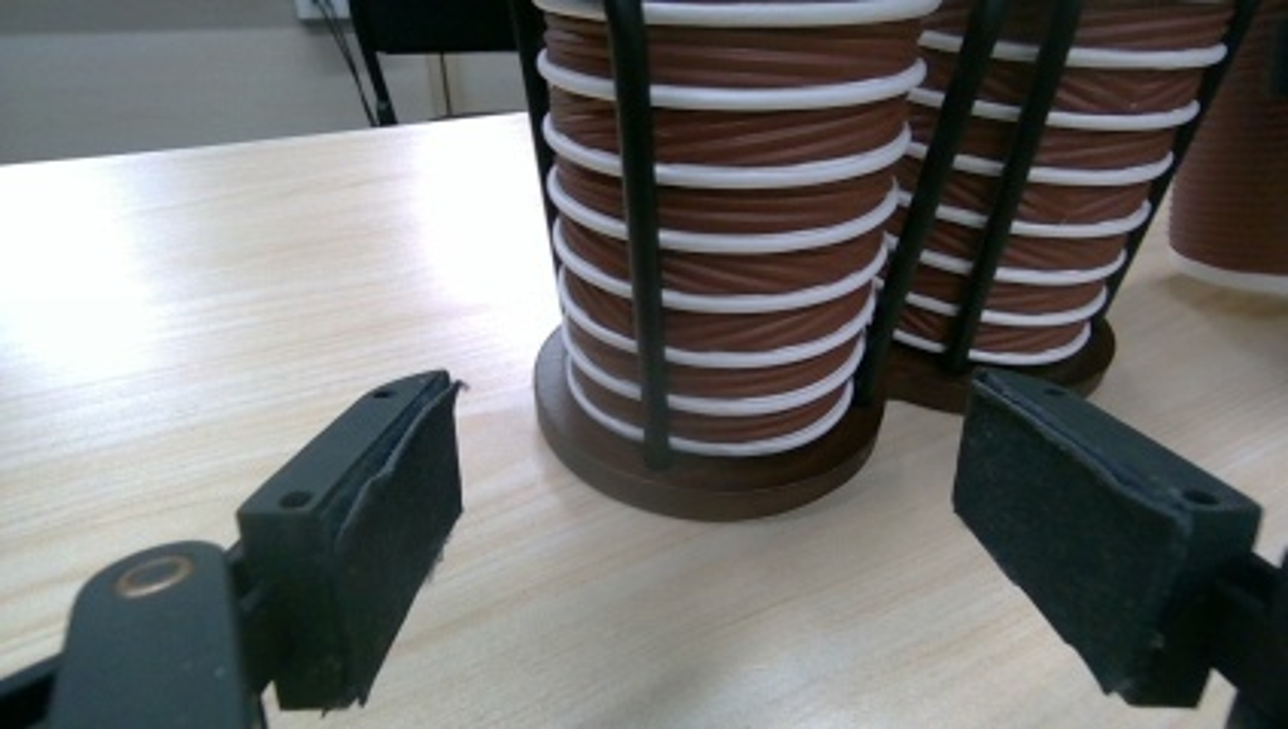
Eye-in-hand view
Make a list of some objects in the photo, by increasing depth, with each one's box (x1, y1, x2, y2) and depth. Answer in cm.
brown cup: [544, 12, 920, 88]; 12.1 cm
brown cup: [550, 88, 908, 167]; 12.6 cm
brown cup: [556, 158, 893, 234]; 13.8 cm
brown cup: [559, 219, 884, 298]; 14.4 cm
brown cup: [562, 270, 872, 352]; 15.2 cm
brown cup: [565, 319, 857, 398]; 16.0 cm
brown cup: [923, 49, 1203, 115]; 16.2 cm
brown cup: [571, 368, 844, 443]; 16.8 cm
brown cup: [908, 103, 1176, 170]; 17.6 cm
brown cup: [896, 158, 1151, 225]; 17.8 cm
brown cup: [893, 210, 1127, 270]; 19.2 cm
brown cup: [911, 264, 1106, 313]; 19.9 cm
brown cup: [899, 304, 1088, 355]; 21.0 cm

